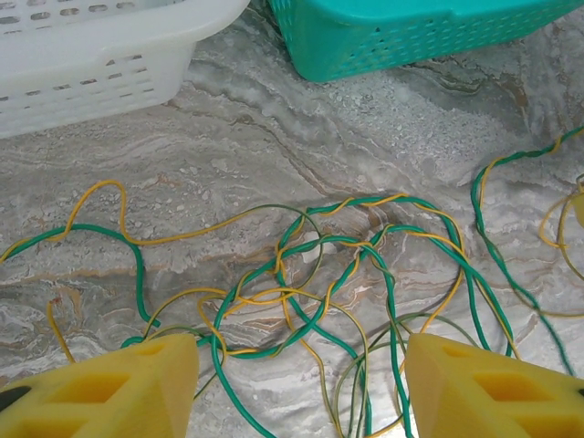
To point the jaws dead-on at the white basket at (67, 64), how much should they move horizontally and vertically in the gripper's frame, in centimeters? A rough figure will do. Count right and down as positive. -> -7, -7
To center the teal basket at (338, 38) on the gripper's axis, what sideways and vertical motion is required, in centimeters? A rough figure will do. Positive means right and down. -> 2, -8
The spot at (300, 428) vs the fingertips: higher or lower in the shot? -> lower
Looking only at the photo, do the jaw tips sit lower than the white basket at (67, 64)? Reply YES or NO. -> YES
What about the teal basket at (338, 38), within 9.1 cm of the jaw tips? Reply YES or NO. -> NO
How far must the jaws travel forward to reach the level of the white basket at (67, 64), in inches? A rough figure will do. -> 2
